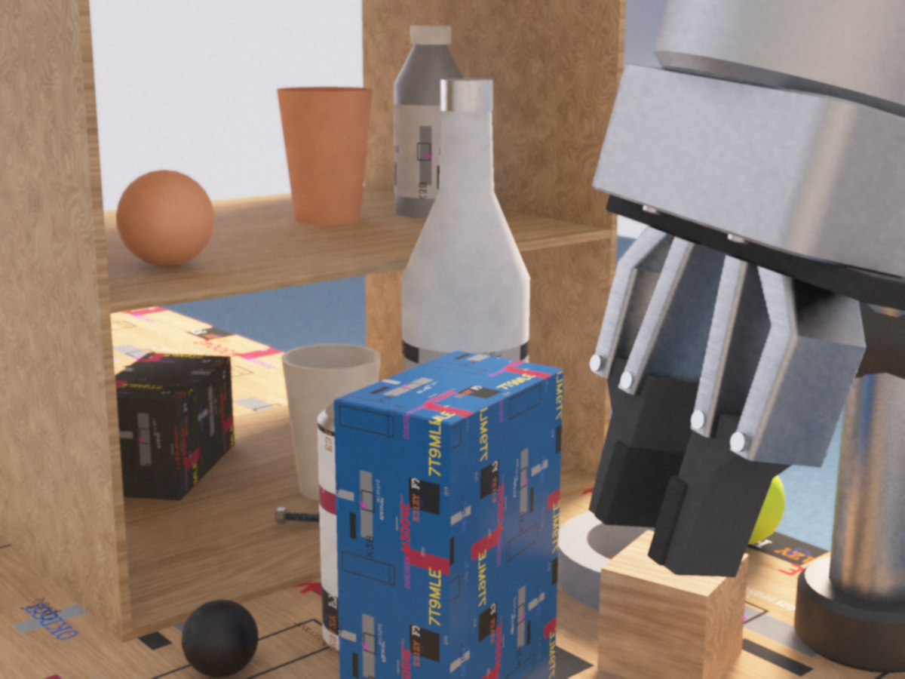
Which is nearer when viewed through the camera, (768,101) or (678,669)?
(768,101)

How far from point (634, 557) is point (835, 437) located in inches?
116.22

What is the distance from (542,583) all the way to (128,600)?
0.765 feet

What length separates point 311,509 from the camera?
2.780ft

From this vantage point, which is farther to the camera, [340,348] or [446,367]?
[340,348]

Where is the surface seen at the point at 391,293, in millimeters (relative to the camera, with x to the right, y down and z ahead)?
(-54, -40, 1081)

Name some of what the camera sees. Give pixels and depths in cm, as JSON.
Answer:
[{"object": "block", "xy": [667, 619], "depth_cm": 62.1}, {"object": "ball", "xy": [165, 218], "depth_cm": 69.4}]

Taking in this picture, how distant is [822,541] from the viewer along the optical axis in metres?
2.75

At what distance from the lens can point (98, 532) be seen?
680 millimetres

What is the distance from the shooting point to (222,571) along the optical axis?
0.75m

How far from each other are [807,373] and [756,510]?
0.04 meters

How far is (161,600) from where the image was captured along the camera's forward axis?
0.71 m

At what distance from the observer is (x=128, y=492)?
866 millimetres

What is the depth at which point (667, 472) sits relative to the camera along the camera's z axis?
1.088 feet

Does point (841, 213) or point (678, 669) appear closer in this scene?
point (841, 213)

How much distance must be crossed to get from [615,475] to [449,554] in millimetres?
215

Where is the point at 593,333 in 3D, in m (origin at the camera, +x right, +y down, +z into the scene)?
(0.103, -0.004, 0.893)

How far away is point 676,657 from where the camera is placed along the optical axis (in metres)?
0.62
